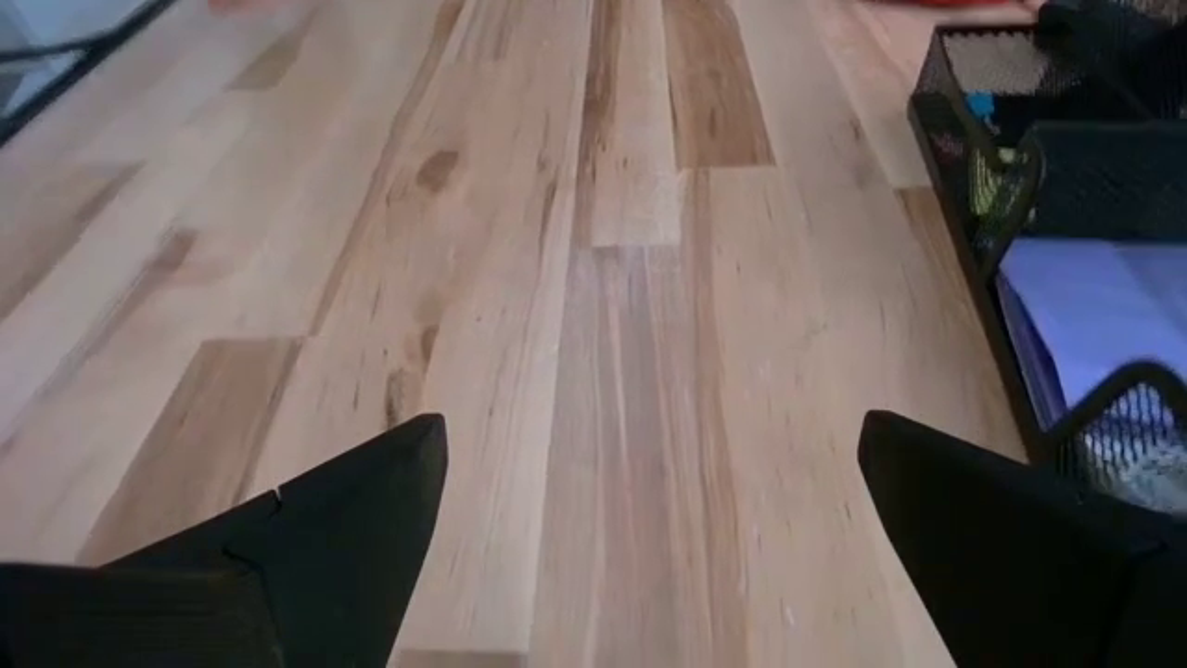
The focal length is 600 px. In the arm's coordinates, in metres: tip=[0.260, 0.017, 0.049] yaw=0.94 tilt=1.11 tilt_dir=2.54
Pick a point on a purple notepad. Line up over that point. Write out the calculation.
Purple notepad: at (1113, 318)
Spot straight below the gripper: (663, 572)
Error right in the image ≈ 0.138 m
Error up in the image ≈ 0.065 m
Image right, in the arm's axes = (cos(yaw), sin(yaw)) = (cos(0.94), sin(0.94)) = (0.590, 0.808)
Image up, in the arm's axes = (-sin(yaw), cos(yaw)) = (-0.808, 0.590)
Move = error right * image right + error up * image up = 0.138 * (0.590, 0.808) + 0.065 * (-0.808, 0.590) = (0.029, 0.150) m
New position = tip + move = (0.260, 0.017) + (0.029, 0.150) = (0.289, 0.167) m
Distance to move = sqrt(0.029^2 + 0.150^2) = 0.153 m
Already lined up (within 0.02 m)? 0.153 >= 0.02, so no
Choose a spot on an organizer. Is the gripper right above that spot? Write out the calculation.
Organizer: at (1065, 221)
Spot straight below the gripper: (663, 572)
Error right in the image ≈ 0.138 m
Error up in the image ≈ 0.101 m
Image right, in the arm's axes = (cos(yaw), sin(yaw)) = (cos(0.94), sin(0.94)) = (0.590, 0.808)
Image up, in the arm's axes = (-sin(yaw), cos(yaw)) = (-0.808, 0.590)
Move = error right * image right + error up * image up = 0.138 * (0.590, 0.808) + 0.101 * (-0.808, 0.590) = (0.000, 0.171) m
New position = tip + move = (0.260, 0.017) + (0.000, 0.171) = (0.260, 0.188) m
Distance to move = sqrt(0.000^2 + 0.171^2) = 0.171 m
Lined up (within 0.02 m)? 0.171 >= 0.02, so no
